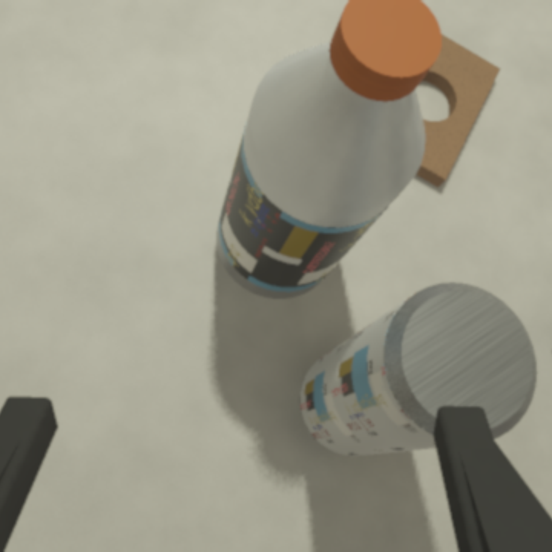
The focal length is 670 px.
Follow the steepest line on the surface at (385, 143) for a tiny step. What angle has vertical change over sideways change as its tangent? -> 61°
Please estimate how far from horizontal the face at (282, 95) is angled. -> 61°
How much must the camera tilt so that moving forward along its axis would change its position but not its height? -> 70°
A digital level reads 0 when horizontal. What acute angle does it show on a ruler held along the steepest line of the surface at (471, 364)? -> 0°
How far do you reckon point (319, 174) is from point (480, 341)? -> 7.6 cm
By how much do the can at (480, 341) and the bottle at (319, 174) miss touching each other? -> 3.4 cm
